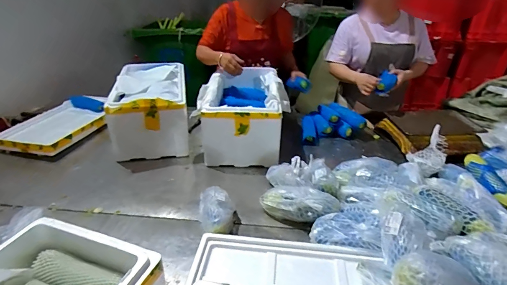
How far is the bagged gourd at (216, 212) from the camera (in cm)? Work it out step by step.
Opposite edges: (217, 186), (217, 233)
Actual size ≈ 14.2 cm
Size in the image = 233 - 186 = 47 px
Focal length ≈ 320 px
Depth = focal length × actual size / size in the image = 320 × 14.2 / 47 = 96.7 cm
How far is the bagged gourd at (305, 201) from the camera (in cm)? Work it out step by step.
Opposite edges: (259, 202), (341, 206)
Actual size ≈ 25.1 cm
Size in the image = √((341 - 259)² + (206 - 202)²) = 82 px
Depth = focal length × actual size / size in the image = 320 × 25.1 / 82 = 98.0 cm
